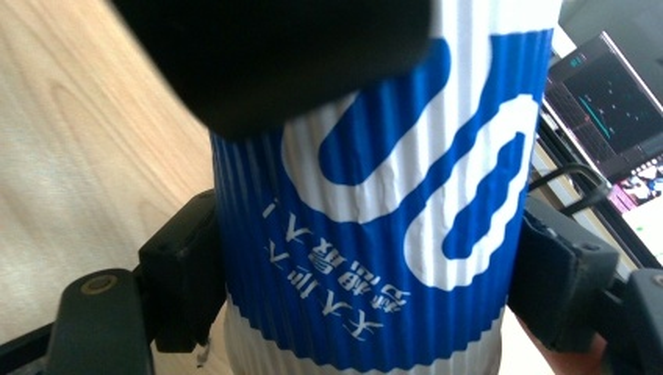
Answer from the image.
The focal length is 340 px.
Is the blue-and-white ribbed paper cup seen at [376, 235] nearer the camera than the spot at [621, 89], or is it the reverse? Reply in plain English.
The blue-and-white ribbed paper cup seen at [376, 235] is closer.
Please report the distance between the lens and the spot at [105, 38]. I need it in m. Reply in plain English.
It's 0.167 metres away.
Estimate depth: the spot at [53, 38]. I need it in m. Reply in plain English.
0.146 metres or so.
